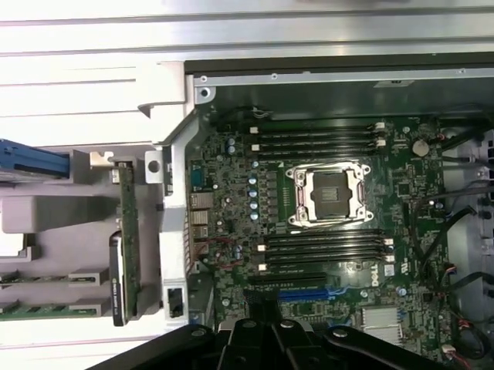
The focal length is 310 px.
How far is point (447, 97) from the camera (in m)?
0.28
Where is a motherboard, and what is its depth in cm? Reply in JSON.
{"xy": [301, 204], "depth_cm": 35.6}
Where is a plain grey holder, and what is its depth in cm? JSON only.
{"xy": [28, 213], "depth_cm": 23.0}
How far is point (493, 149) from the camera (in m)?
0.37
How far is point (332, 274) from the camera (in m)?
0.36
